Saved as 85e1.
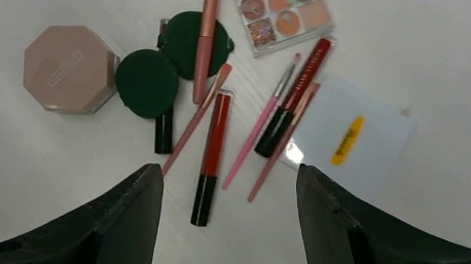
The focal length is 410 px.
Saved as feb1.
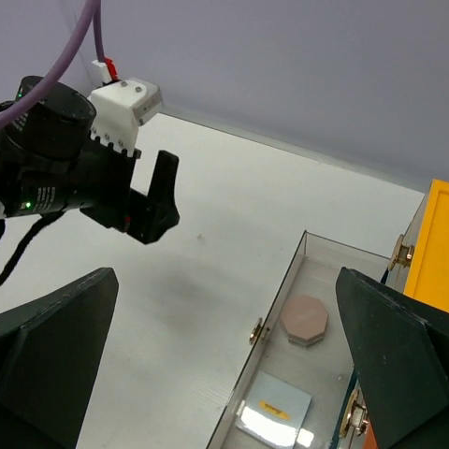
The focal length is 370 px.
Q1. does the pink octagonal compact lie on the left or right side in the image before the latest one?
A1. left

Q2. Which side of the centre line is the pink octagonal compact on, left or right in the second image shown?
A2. right

